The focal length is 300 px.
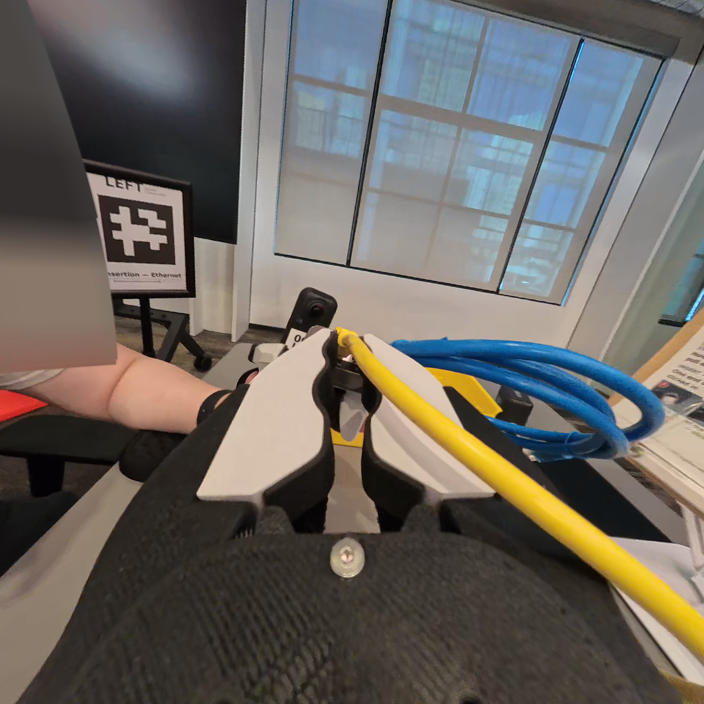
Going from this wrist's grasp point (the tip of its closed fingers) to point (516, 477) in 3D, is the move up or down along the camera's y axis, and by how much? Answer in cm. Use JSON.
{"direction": "down", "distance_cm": 3.0}

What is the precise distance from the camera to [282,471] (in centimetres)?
6.9

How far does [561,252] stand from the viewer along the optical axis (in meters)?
2.92

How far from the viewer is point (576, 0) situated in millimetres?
2185

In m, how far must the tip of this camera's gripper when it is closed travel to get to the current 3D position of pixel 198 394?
0.29

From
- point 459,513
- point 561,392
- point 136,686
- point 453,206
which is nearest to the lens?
point 136,686

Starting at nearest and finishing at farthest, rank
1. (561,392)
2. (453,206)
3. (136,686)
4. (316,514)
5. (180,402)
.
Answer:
1. (136,686)
2. (561,392)
3. (316,514)
4. (180,402)
5. (453,206)

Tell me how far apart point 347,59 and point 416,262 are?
1679 millimetres

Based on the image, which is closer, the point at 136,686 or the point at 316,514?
the point at 136,686

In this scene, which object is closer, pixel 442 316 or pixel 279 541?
pixel 279 541

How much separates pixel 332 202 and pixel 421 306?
1294 millimetres

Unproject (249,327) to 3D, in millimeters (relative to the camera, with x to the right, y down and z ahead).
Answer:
(-1037, -243, 2988)

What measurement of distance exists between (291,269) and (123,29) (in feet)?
5.93

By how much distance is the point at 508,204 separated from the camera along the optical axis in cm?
275.7

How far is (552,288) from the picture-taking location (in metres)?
3.03

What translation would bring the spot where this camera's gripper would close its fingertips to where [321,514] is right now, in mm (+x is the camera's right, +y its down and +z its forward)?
(-32, 183, 175)

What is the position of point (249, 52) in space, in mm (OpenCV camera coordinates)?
(-703, -2060, 2032)

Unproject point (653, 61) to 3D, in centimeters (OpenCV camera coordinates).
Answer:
(245.5, -236.5, 240.1)

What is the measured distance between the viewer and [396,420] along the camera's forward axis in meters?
0.08

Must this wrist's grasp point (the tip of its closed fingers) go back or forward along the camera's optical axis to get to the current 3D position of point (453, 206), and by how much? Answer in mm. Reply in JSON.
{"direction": "forward", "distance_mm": 2601}

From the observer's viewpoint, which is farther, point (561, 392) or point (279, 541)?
point (561, 392)

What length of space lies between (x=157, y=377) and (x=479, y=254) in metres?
3.10

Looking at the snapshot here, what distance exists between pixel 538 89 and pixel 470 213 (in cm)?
102.6

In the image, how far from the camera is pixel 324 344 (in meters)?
0.12

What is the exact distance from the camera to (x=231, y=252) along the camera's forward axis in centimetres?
253.5

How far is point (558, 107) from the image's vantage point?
8.206 feet

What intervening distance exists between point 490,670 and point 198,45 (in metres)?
1.67
